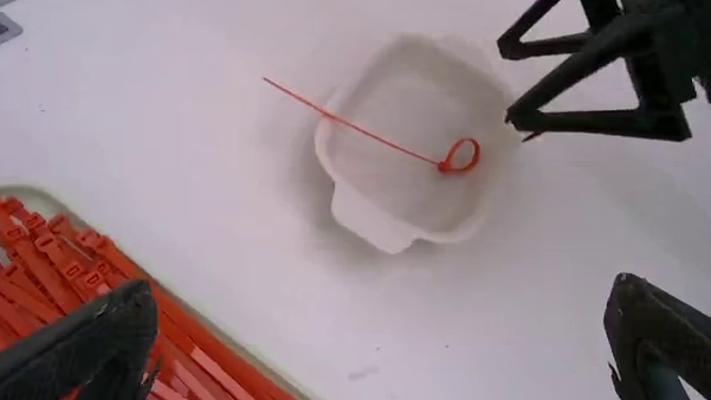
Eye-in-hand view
Are my fingertips within 130 mm of the white dish at <376, 228>? Return a boolean.
false
